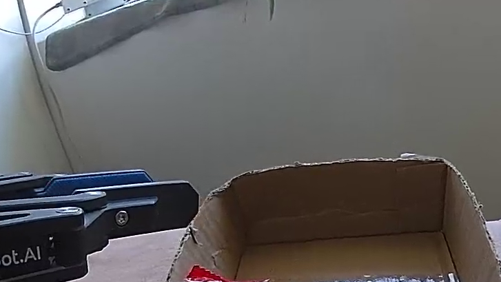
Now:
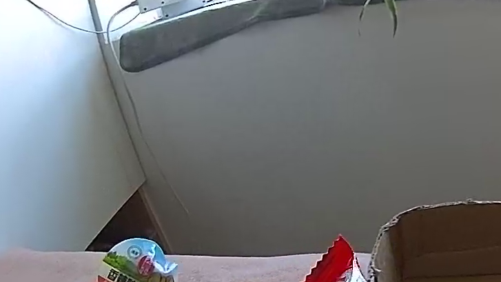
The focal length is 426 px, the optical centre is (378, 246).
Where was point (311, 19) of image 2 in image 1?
[213, 11]
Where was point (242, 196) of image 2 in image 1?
hidden
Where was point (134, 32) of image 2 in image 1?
[58, 32]
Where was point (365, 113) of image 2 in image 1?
[267, 99]
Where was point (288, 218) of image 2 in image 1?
hidden
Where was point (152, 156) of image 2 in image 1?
[77, 151]
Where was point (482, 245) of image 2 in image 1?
[318, 208]
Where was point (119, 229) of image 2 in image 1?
hidden
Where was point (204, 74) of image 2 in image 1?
[119, 69]
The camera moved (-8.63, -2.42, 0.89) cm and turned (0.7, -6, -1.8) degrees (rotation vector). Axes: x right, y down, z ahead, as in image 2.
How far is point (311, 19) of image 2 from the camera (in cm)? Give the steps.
Same point in image 1: (213, 11)
Lens distortion: too large to triangulate
Depth by eye ≈ 58.5 cm
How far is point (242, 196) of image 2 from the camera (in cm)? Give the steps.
Same point in image 1: hidden, so can't triangulate
Depth by eye ≈ 80.9 cm
